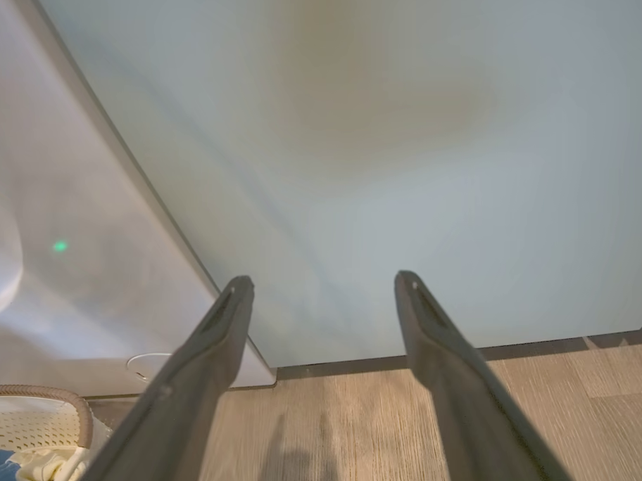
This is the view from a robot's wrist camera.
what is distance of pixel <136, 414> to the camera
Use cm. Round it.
6cm
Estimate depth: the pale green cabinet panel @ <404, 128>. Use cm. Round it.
19cm
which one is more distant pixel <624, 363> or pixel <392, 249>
Pixel <624, 363>
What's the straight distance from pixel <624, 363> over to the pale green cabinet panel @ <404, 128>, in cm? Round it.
46cm
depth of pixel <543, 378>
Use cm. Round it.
43cm
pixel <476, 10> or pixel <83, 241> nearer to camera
Pixel <476, 10>
